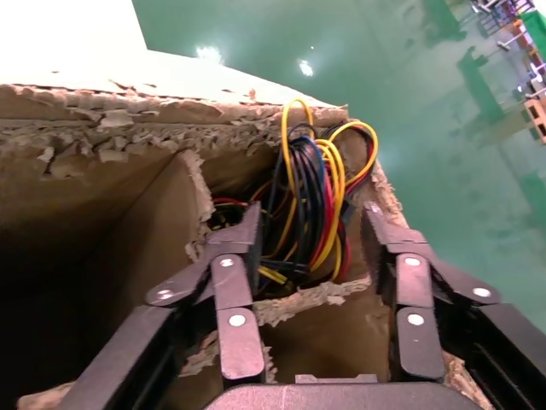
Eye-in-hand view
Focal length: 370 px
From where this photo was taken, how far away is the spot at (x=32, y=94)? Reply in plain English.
Relative to the camera, the spot at (x=32, y=94) sits at a depth of 112 mm.

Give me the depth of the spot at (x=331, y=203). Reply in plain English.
As far as I can tell, the spot at (x=331, y=203) is 186 mm from the camera.

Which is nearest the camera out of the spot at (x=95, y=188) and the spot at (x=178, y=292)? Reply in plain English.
Between the spot at (x=95, y=188) and the spot at (x=178, y=292), the one that comes first in depth is the spot at (x=178, y=292).

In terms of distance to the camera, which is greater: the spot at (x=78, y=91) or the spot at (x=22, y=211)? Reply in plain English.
Of the spot at (x=78, y=91) and the spot at (x=22, y=211), the camera is farther from the spot at (x=22, y=211).

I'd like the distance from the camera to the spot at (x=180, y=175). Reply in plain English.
The distance from the camera to the spot at (x=180, y=175) comes out to 168 mm.

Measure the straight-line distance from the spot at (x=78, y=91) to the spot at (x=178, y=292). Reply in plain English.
The spot at (x=178, y=292) lies at a distance from the spot at (x=78, y=91) of about 74 mm.

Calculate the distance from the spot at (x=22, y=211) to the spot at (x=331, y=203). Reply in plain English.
The real-world distance between the spot at (x=22, y=211) and the spot at (x=331, y=203) is approximately 137 mm.

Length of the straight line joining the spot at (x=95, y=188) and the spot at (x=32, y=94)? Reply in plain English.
The 3D distance between the spot at (x=95, y=188) and the spot at (x=32, y=94) comes to 62 mm.

